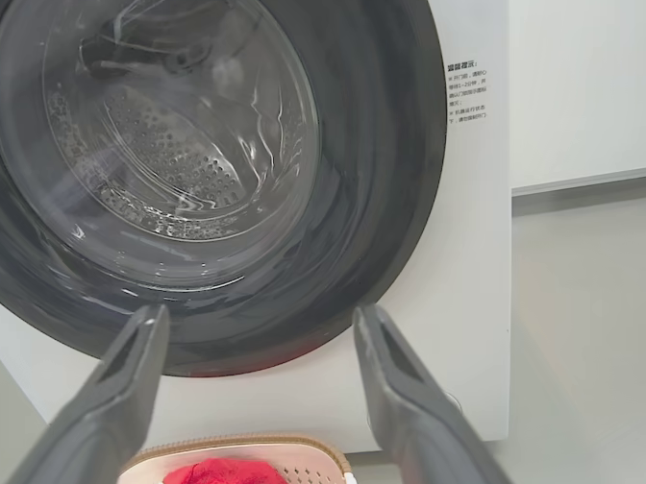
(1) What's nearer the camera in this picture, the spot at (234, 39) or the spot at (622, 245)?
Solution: The spot at (234, 39)
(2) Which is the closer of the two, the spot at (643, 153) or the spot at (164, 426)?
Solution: The spot at (164, 426)
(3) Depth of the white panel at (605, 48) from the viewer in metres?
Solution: 0.980m
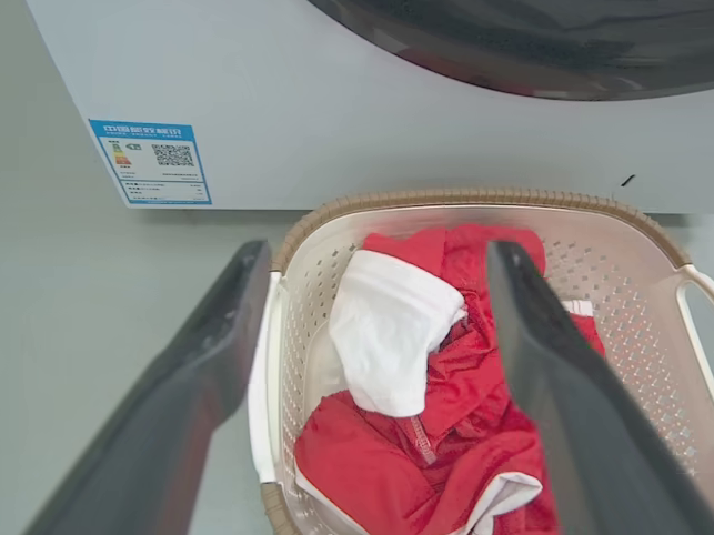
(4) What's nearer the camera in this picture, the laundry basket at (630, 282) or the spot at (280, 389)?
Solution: The spot at (280, 389)
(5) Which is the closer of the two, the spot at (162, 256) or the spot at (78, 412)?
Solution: The spot at (78, 412)
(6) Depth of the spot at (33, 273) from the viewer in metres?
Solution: 0.490m
